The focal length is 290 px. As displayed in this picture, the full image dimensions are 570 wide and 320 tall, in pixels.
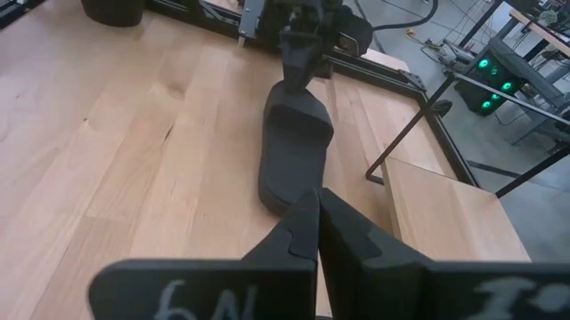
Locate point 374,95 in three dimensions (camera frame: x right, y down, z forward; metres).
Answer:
(0.191, -0.132, 0.610)

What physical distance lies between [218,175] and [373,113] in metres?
0.351

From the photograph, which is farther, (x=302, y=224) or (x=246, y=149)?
(x=246, y=149)

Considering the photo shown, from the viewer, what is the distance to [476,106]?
321.0 cm

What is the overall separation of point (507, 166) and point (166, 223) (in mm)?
3232

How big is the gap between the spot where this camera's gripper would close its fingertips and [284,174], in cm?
22.7

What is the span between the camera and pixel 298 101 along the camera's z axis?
39.8cm

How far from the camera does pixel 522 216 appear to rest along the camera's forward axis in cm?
214.3

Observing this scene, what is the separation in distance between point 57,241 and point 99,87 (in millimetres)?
207

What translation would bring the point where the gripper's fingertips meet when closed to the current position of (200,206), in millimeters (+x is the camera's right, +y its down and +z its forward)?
(-98, 33, 195)

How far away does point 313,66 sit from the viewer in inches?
16.31

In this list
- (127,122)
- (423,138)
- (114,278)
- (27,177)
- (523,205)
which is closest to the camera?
(114,278)

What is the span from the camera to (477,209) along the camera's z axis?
0.398 metres

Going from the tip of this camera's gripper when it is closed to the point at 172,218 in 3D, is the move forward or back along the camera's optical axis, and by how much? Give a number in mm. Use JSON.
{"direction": "forward", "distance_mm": 177}

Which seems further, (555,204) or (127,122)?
(555,204)

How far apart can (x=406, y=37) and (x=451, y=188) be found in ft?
13.299

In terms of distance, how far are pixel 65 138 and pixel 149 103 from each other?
104mm

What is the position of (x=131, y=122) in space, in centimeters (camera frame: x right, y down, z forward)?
(-18.3, -4.3, 34.5)

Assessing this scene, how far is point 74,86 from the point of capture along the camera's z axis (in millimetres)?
350

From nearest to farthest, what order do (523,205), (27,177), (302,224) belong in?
(302,224) < (27,177) < (523,205)

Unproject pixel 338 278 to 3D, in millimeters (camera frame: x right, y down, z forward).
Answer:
(14, 31, 73)

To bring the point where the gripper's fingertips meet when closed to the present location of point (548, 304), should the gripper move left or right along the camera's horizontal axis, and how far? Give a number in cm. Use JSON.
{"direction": "right", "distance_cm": 2.2}

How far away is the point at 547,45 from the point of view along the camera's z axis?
3.209 metres

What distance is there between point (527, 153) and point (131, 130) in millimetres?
3826

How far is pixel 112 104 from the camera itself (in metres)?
0.353

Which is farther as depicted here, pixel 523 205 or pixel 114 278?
pixel 523 205

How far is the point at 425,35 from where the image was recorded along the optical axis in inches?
154.78
